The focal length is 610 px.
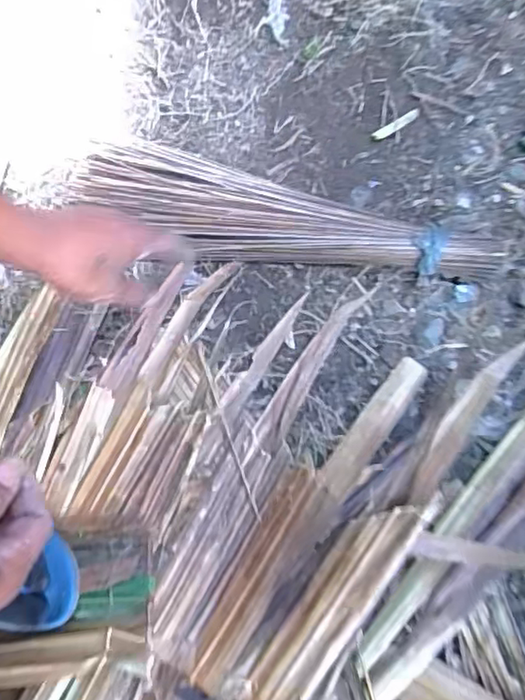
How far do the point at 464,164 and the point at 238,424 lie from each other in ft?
1.500

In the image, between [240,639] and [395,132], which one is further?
[395,132]

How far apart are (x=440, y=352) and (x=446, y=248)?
0.402 ft

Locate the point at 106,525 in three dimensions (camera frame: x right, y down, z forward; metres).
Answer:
(-0.172, 0.193, 0.674)

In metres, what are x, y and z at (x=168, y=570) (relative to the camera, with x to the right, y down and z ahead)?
(-0.100, 0.234, 0.651)

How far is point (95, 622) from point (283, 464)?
0.255 meters

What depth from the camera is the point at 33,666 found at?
627 mm

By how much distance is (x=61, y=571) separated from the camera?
652 millimetres

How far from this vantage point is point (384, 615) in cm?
64.6

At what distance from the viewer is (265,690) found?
23.62 inches

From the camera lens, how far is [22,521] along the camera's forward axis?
350 mm

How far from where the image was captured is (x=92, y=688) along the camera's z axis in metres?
0.624

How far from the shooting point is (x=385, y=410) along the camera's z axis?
24.70 inches

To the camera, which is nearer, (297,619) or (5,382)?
(297,619)

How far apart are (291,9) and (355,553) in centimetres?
75.5

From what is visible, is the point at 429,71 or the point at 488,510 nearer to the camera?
the point at 488,510

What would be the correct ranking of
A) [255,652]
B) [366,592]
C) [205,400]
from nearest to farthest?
[366,592] < [255,652] < [205,400]

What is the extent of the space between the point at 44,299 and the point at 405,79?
1.840ft

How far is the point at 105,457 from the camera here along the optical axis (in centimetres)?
68.5

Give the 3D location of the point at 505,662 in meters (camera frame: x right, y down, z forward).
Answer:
(0.254, 0.326, 0.637)

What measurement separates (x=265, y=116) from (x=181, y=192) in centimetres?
21.3

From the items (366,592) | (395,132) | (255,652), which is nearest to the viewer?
(366,592)

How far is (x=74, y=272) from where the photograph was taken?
1.434 feet
